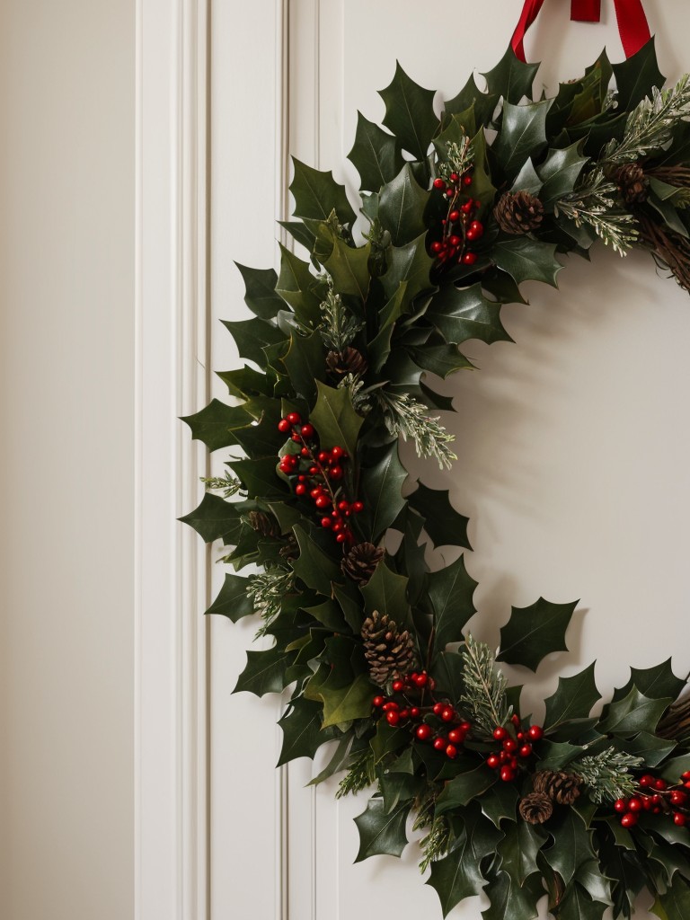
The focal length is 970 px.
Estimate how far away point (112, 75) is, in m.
0.74
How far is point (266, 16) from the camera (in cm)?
64.3
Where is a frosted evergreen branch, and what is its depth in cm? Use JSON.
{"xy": [483, 686], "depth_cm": 57.1}
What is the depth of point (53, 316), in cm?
74.2
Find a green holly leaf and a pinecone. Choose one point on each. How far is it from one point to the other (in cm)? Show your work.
Green holly leaf: pixel (451, 603), depth ≈ 59.6 cm
Pinecone: pixel (386, 649), depth ≈ 56.1 cm
Offset across the image ≈ 4.6 cm
Depth offset = 59.6 − 56.1 = 3.5 cm
Straight-line distance = √(offset across the image² + depth offset²) = √(4.6² + 3.5²) = 5.8 cm
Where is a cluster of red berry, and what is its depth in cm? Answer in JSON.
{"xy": [318, 475], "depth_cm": 57.0}
